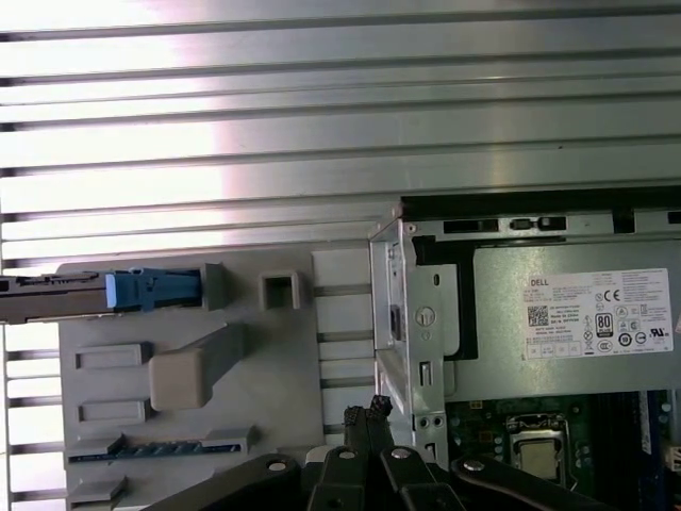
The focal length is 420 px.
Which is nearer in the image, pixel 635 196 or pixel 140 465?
pixel 635 196

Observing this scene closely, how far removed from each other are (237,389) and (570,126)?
14.62 inches

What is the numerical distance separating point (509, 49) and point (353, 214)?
0.20m

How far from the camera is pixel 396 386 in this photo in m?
0.24

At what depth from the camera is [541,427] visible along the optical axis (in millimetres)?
345

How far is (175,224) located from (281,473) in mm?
310

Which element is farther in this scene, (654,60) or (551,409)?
(654,60)

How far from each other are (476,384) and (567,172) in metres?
0.25

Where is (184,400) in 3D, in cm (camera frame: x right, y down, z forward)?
(-8.0, 7.2, 21.7)

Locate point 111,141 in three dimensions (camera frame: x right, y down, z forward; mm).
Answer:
(-199, -105, 366)

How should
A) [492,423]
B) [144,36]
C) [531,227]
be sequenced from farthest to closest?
[144,36] → [492,423] → [531,227]

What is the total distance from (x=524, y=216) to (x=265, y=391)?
0.25 metres

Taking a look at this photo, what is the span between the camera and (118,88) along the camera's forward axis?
14.46 inches

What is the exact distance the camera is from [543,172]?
37.1 centimetres

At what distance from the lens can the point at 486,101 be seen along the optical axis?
1.221ft

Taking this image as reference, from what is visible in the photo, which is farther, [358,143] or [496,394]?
[358,143]

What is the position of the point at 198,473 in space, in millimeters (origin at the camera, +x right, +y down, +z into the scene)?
(-118, 177, 350)

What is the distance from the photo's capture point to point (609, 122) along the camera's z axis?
373mm

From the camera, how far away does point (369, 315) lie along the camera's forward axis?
36.5 cm

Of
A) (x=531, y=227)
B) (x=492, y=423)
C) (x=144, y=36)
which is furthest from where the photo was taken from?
(x=144, y=36)

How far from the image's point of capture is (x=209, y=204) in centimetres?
36.6

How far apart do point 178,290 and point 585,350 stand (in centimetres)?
24.4

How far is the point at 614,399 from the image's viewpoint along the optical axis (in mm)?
346
